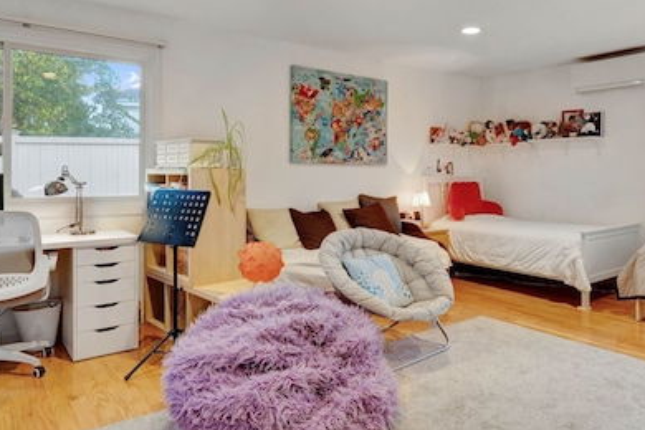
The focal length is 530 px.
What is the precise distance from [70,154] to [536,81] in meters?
4.55

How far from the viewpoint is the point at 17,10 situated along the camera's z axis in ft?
11.9

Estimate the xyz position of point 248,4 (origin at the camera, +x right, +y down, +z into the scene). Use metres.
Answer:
(-0.49, -1.45, 3.72)

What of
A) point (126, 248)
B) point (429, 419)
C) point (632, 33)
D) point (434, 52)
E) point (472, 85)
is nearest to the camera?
point (429, 419)

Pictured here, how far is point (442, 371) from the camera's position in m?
2.89

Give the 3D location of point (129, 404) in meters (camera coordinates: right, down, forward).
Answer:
(-0.92, 0.93, 2.71)

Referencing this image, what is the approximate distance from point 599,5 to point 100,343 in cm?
397

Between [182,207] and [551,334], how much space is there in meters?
2.58

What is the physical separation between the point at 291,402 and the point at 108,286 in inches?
74.2

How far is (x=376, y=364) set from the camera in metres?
2.34

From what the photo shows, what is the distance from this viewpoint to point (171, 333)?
3.35 metres

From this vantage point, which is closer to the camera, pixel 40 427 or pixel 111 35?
pixel 40 427

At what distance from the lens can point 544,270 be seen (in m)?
4.35

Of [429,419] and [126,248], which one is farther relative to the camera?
[126,248]

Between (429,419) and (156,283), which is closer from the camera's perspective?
(429,419)

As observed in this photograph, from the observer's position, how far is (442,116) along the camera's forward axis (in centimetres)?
591

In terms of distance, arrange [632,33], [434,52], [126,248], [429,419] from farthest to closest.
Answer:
[434,52] → [632,33] → [126,248] → [429,419]

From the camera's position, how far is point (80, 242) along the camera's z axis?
3.33m

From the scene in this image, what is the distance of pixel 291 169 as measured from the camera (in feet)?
15.8

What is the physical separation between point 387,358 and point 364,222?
1809mm

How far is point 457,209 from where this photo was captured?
5635 millimetres

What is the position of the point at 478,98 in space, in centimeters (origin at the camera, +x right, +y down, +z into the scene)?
(192, -142, 625)

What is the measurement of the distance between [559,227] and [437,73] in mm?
2217
